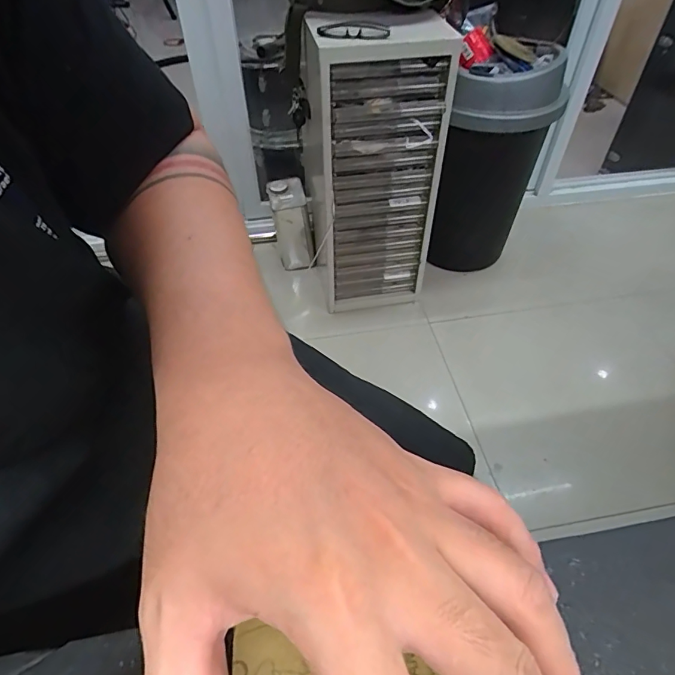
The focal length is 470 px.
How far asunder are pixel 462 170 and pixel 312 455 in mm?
1189

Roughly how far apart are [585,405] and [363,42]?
101.2 cm

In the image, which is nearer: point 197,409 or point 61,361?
point 197,409

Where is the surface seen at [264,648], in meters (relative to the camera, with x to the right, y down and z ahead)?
(-0.028, 0.118, 0.177)

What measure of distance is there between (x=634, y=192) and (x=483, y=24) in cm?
95.3

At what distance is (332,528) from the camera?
0.464 ft

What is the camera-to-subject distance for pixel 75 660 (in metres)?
0.20

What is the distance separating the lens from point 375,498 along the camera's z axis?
15.6 centimetres

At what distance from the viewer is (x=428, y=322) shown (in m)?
1.35

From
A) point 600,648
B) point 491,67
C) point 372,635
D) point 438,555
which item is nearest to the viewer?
point 372,635

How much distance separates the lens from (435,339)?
134.0 cm

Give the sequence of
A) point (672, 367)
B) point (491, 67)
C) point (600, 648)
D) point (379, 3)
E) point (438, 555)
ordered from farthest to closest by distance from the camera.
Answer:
point (672, 367) → point (491, 67) → point (379, 3) → point (600, 648) → point (438, 555)

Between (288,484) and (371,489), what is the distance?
28 millimetres

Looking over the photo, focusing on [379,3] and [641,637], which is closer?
[641,637]

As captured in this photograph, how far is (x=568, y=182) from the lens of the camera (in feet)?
5.79

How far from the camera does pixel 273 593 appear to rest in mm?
134

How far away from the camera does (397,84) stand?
0.95 m

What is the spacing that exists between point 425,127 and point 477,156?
0.21 m

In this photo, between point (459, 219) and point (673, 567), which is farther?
point (459, 219)

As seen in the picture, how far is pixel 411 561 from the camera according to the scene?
14.6 cm

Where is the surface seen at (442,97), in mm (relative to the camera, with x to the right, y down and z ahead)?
(222, -507, 986)

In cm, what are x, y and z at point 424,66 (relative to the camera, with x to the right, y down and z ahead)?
(17.2, -53.7, 92.5)

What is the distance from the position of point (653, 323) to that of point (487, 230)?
0.51 m
